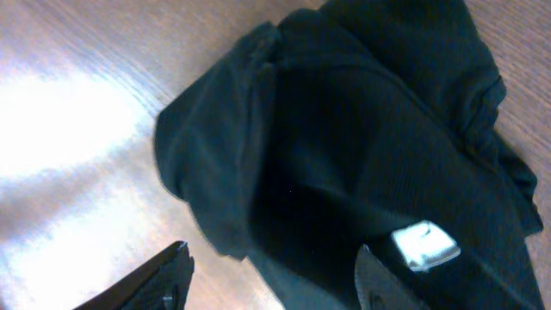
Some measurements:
Query: Tell me which of the surface at (132, 149) and the surface at (507, 113) is more distant from the lens. Reply in plain English.
Result: It's the surface at (132, 149).
Query: What's the depth of the surface at (548, 154) in this frame? In cm, please. Reply in plain English.
Result: Roughly 17.5 centimeters.
Query: When you look at this picture and think about how far things are from the camera, which would you say is nearer, the surface at (182, 262) or the surface at (71, 209)? Reply in plain English.
Result: That's the surface at (182, 262).
Query: Which is farther out, the surface at (23, 195) or the surface at (522, 118)? Reply in plain English.
Result: The surface at (23, 195) is farther.
Query: Length of the straight line joining the surface at (548, 154) and the surface at (132, 149)? In cm, please. Reply in plain English.
Result: Just about 32.3 centimeters.
